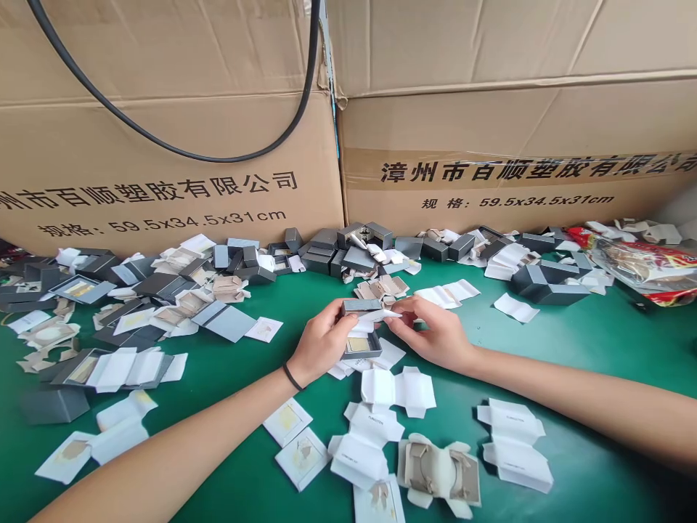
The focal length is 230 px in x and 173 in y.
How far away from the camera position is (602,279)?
38.1cm

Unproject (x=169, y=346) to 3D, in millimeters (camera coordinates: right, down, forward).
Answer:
(-252, 159, 329)

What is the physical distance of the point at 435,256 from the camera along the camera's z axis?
1.449ft

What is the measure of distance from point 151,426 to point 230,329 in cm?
14.1

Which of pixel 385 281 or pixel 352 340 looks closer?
pixel 352 340

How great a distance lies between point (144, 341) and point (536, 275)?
0.577 meters

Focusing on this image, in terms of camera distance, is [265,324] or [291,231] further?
[291,231]

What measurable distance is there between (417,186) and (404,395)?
14.92 inches

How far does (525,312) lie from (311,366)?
32.0 cm

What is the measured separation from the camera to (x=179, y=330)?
336mm

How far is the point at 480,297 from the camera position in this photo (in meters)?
0.368

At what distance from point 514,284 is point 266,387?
16.24 inches

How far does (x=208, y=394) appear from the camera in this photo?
10.90 inches

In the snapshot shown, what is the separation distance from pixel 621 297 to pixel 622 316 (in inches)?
2.02

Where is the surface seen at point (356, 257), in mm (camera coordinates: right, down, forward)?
(14, -9, 378)

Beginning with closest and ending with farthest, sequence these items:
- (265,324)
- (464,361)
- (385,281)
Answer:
(464,361) → (265,324) → (385,281)

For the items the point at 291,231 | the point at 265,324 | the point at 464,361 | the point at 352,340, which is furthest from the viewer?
the point at 291,231

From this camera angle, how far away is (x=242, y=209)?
38.5 centimetres

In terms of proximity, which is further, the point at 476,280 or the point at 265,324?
the point at 476,280

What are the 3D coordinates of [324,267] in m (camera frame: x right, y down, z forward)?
(-0.043, 0.015, 0.418)

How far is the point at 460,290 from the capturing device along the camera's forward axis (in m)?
0.378

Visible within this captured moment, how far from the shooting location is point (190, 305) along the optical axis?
1.133ft

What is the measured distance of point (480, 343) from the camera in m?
0.313
